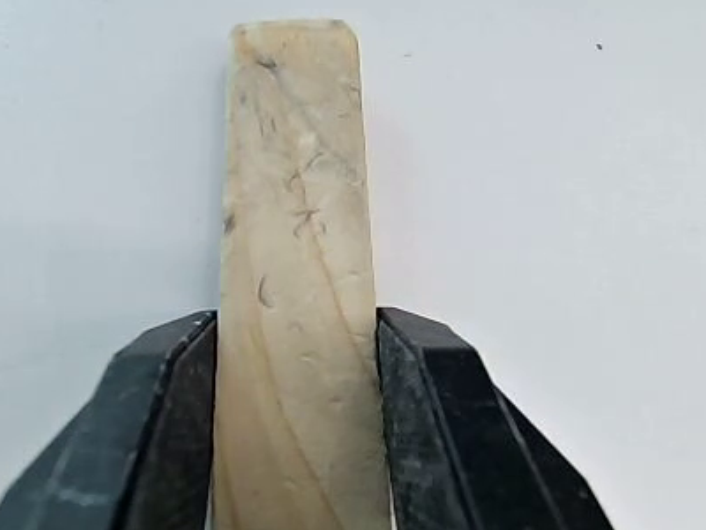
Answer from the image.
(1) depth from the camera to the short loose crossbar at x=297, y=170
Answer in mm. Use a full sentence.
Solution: In this image, the depth of the short loose crossbar at x=297, y=170 is roughly 106 mm.
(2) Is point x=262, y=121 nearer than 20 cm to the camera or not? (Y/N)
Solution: Y
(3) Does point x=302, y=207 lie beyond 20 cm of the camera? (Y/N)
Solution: N
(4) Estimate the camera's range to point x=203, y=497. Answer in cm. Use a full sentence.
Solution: Point x=203, y=497 is at a depth of 7.5 cm.
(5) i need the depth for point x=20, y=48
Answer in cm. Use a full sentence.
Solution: Looking through the camera, point x=20, y=48 is about 12.2 cm away.
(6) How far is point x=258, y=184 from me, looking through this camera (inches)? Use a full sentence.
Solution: Point x=258, y=184 sits 4.1 in from the camera.
